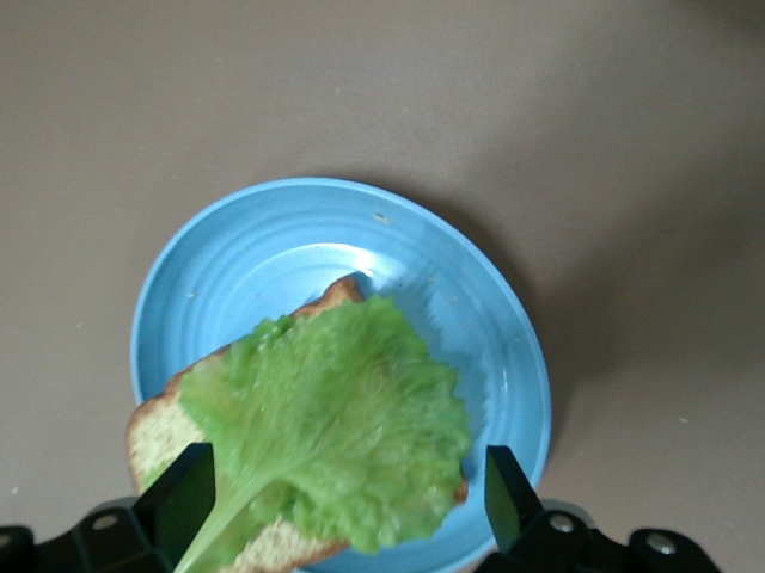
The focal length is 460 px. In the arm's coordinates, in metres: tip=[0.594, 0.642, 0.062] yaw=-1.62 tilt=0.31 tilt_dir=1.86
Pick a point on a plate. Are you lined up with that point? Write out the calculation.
Plate: pixel (239, 263)
Spot straight below the gripper: (377, 420)
Gap right in the image ≈ -0.077 m
Gap up in the image ≈ 0.058 m
Image right, in the arm's axes = (cos(yaw), sin(yaw)) = (cos(-1.62), sin(-1.62)) = (-0.049, -0.999)
Image up, in the arm's axes = (-sin(yaw), cos(yaw)) = (0.999, -0.049)
Move = gap right × image right + gap up × image up = -0.077 × (-0.049, -0.999) + 0.058 × (0.999, -0.049) = (0.062, 0.074) m
Goal = tip + move = (0.594, 0.642) + (0.062, 0.074) = (0.656, 0.716) m
Distance to move = √(0.062² + 0.074²) = 0.097 m
Lined up (within 0.02 m)? 0.097 ≥ 0.02, so no
